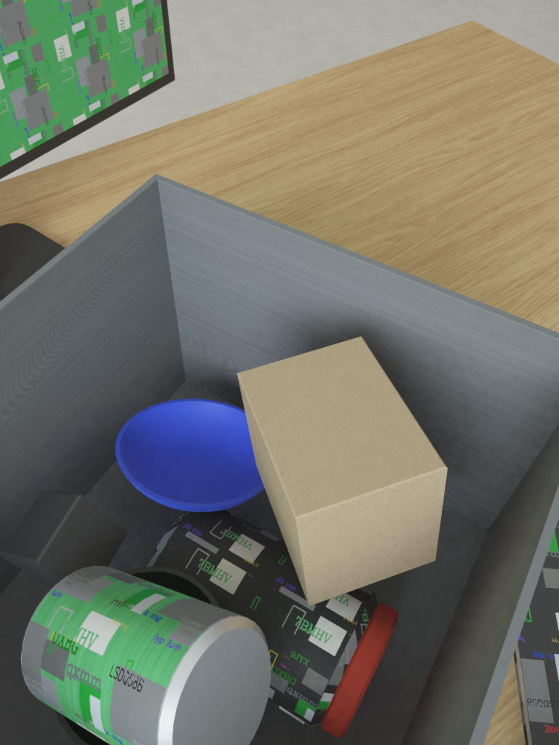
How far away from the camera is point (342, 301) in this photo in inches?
16.25

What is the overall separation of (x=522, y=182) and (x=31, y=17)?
0.58m

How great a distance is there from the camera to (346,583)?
1.150 feet

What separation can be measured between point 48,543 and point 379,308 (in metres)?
0.24

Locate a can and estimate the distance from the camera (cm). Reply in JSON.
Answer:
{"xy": [145, 662], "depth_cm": 27.9}

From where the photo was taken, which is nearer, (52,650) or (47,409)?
(52,650)

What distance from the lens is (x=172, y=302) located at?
51.0 cm

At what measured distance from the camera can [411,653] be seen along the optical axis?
1.475 ft

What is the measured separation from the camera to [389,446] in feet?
1.04

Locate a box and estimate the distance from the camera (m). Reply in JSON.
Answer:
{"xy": [343, 468], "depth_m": 0.310}

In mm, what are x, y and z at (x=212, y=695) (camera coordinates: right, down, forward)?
(-30, 142, 282)

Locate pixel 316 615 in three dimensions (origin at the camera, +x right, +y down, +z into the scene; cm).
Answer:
(2.2, 14.3, 37.6)

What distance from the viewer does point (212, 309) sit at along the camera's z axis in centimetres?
49.4

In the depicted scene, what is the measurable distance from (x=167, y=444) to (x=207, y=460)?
0.03m

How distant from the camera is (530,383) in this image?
14.87 inches

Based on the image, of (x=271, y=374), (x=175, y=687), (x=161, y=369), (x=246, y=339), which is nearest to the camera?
(x=175, y=687)

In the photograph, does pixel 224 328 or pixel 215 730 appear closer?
pixel 215 730

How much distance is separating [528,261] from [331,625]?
1.643 feet

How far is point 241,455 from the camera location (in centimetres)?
46.7
